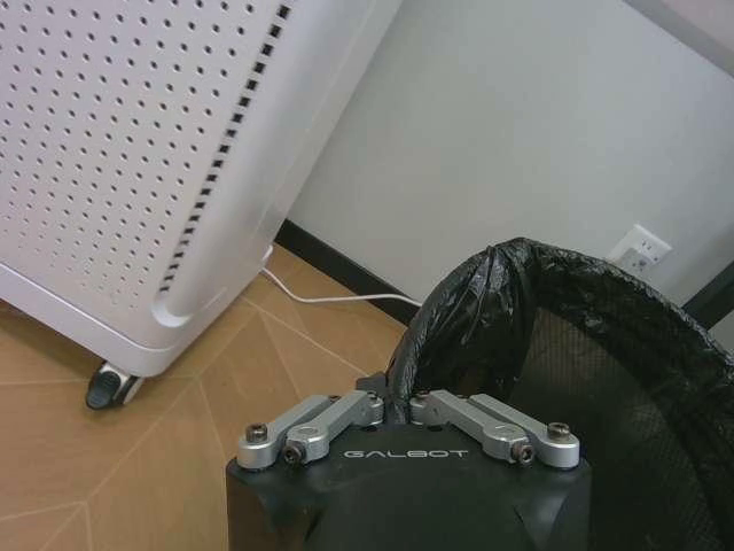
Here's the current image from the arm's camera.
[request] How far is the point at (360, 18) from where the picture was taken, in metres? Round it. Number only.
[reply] 0.41
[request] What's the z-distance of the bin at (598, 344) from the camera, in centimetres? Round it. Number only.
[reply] 26
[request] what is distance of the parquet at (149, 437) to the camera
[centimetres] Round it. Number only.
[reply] 49
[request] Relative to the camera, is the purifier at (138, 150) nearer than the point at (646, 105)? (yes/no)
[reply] Yes.
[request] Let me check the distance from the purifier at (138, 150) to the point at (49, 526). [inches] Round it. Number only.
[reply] 13
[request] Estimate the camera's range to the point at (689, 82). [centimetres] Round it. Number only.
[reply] 74
